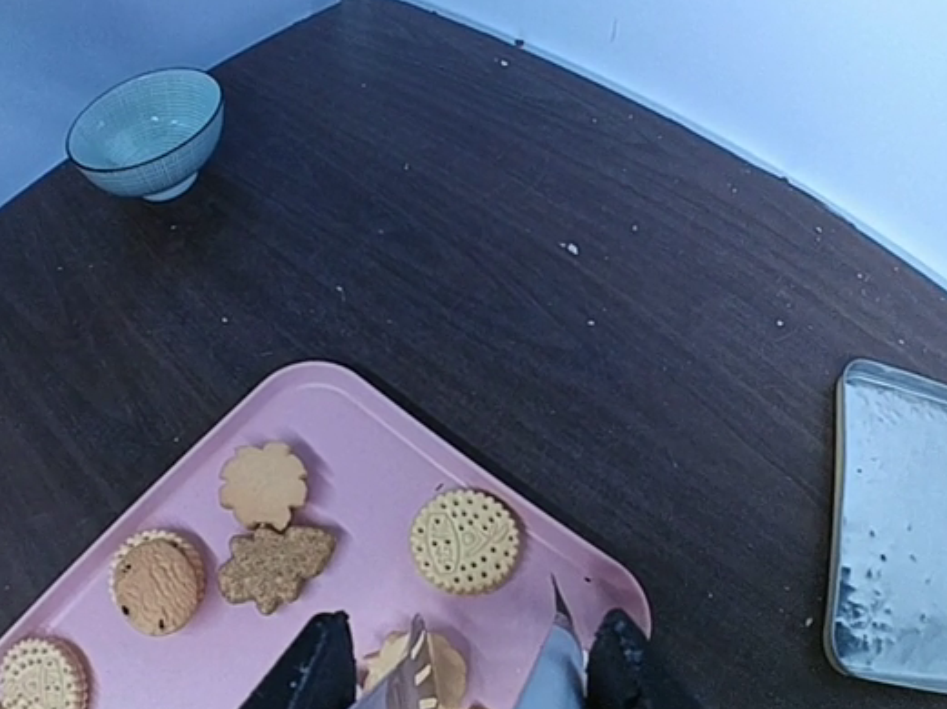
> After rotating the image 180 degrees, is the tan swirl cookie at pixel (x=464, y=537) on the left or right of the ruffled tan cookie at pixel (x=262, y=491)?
left
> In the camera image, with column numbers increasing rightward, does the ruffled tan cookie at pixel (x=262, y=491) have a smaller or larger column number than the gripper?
smaller
